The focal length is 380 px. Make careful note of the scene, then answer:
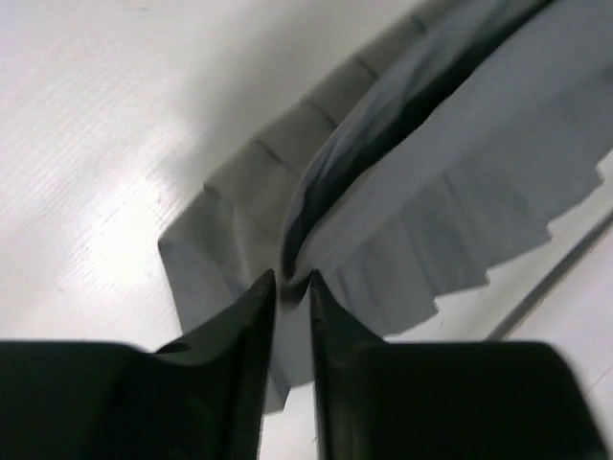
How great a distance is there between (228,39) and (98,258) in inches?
7.32

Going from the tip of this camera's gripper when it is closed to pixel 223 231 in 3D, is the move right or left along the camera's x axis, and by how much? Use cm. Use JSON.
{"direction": "left", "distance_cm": 5.5}

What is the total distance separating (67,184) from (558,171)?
1.290ft

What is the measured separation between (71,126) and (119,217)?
6.8 centimetres

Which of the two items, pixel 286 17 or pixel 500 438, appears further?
pixel 286 17

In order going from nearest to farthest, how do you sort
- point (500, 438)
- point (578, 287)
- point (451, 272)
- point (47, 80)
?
point (500, 438) → point (47, 80) → point (451, 272) → point (578, 287)

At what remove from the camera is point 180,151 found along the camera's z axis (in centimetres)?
27.5

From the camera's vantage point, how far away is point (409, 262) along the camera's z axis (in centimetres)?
32.5

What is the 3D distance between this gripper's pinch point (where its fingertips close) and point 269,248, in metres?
0.125

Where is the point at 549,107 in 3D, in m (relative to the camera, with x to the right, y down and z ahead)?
(0.201, -0.104, 0.308)

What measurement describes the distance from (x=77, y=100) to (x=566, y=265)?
455 millimetres

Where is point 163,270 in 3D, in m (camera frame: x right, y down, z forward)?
(-0.112, 0.029, 0.294)

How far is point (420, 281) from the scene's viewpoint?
12.97 inches

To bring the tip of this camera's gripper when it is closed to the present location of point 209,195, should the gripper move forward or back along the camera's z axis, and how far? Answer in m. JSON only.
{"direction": "forward", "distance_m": 0.134}

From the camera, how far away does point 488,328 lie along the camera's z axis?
37.9 centimetres

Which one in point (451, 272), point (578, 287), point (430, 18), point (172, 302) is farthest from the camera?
point (578, 287)

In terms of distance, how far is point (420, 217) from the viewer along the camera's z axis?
1.050ft

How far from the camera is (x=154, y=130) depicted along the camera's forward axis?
0.267m

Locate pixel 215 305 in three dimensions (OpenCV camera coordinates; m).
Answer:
(-0.071, 0.056, 0.292)

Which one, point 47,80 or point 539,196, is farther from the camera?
point 539,196

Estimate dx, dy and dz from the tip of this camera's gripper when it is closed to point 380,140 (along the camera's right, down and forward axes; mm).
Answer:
(56, -80, 105)

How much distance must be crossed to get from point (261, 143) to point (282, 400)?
21.8 cm

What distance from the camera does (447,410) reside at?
0.030 meters

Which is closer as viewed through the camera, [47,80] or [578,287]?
[47,80]

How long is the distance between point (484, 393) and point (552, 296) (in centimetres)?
42.4

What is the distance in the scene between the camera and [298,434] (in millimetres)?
361

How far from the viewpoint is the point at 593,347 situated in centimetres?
41.3
